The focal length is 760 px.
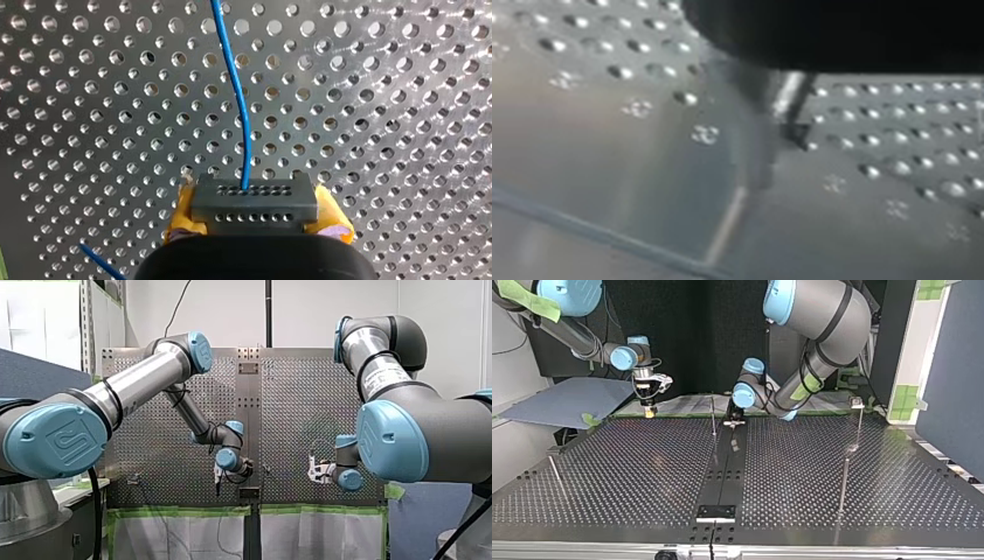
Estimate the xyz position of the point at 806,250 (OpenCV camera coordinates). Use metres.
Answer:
(0.017, 0.027, 0.188)

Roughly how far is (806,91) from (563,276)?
3.98 inches

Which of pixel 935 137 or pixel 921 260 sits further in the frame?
pixel 935 137

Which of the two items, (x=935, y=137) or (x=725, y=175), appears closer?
(x=725, y=175)

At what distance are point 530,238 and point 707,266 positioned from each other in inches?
1.46

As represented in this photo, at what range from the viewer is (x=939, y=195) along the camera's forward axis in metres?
0.235

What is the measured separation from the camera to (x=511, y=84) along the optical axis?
0.204m

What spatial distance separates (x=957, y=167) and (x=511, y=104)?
144 millimetres

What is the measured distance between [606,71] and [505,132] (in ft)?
0.150

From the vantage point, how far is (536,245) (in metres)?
0.160

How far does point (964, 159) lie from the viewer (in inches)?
10.31

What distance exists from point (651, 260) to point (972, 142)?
0.155 m

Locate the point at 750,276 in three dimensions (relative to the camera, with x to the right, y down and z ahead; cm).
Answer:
(0.3, 3.1, 17.3)

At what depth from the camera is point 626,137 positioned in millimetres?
202

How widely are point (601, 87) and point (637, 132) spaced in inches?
0.81

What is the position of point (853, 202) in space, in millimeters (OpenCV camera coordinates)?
(33, 18, 214)

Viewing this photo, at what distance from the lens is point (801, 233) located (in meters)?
0.194

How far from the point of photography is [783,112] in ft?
0.763

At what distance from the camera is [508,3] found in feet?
0.782

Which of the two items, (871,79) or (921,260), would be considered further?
(871,79)

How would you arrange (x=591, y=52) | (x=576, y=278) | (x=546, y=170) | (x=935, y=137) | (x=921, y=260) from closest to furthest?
(x=576, y=278), (x=546, y=170), (x=921, y=260), (x=591, y=52), (x=935, y=137)

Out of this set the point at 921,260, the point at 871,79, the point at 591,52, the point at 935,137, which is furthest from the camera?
the point at 871,79

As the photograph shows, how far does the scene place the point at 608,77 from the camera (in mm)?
224
